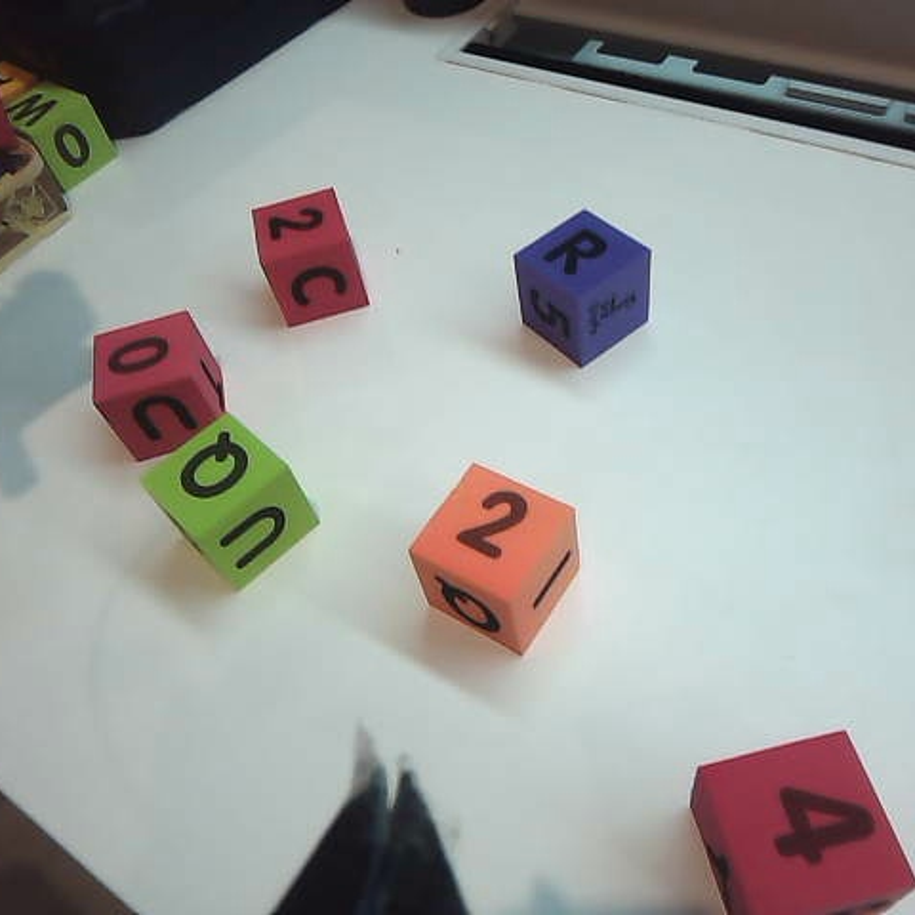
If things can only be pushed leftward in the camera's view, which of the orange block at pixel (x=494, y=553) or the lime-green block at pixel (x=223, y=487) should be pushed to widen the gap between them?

the lime-green block

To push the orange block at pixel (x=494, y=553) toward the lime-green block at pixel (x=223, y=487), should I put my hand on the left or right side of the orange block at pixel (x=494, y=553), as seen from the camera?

right

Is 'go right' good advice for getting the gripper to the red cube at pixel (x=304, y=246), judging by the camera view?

no

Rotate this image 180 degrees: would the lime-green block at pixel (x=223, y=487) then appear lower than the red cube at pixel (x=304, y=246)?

no

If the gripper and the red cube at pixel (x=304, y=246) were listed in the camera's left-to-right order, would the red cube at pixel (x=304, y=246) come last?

no

